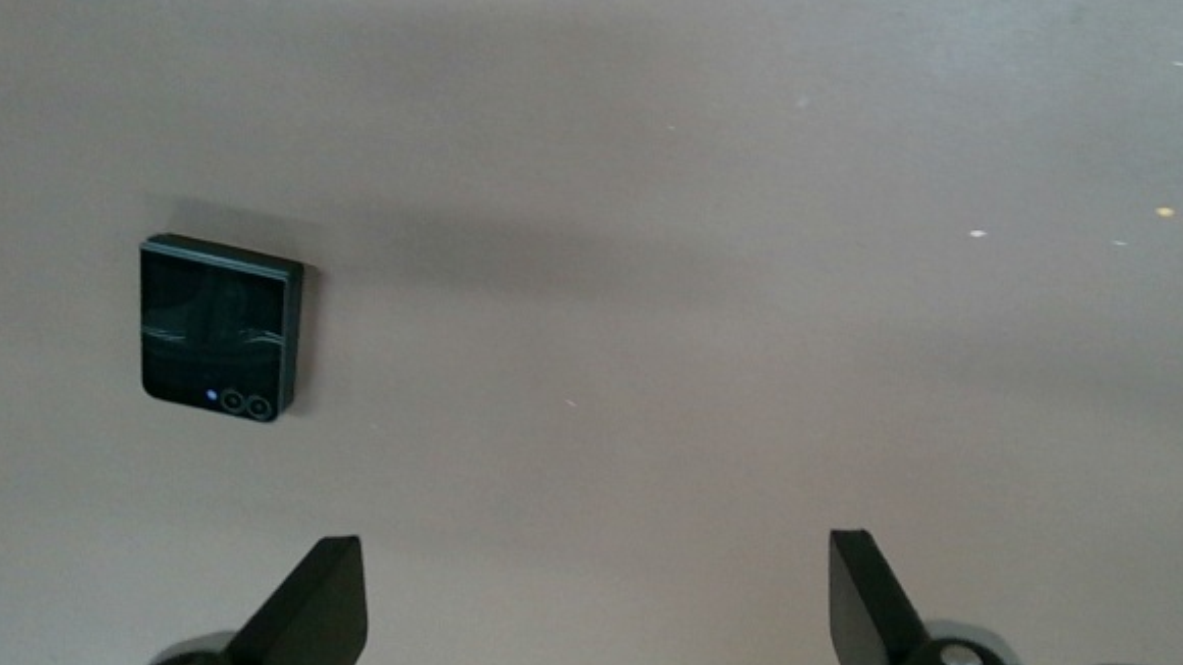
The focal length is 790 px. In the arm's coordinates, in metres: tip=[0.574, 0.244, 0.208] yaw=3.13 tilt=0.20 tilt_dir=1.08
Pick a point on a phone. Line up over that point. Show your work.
Phone: pixel (223, 325)
Where the gripper would land: (662, 258)
Error right in the picture ~ -0.208 m
Error up in the picture ~ -0.030 m
Picture right, in the arm's axes = (cos(yaw), sin(yaw)) = (cos(3.13), sin(3.13)) = (-1.000, 0.012)
Picture up, in the arm's axes = (-sin(yaw), cos(yaw)) = (-0.012, -1.000)
Move = error right * picture right + error up * picture up = -0.208 * (-1.000, 0.012) + (-0.030) * (-0.012, -1.000) = (0.208, 0.028) m
Target = tip + move = (0.574, 0.244) + (0.208, 0.028) = (0.782, 0.272) m
Distance to move = sqrt(0.208**2 + 0.028**2) = 0.210 m
Lined up before moving (within 0.02 m)? 0.210 >= 0.02, so no
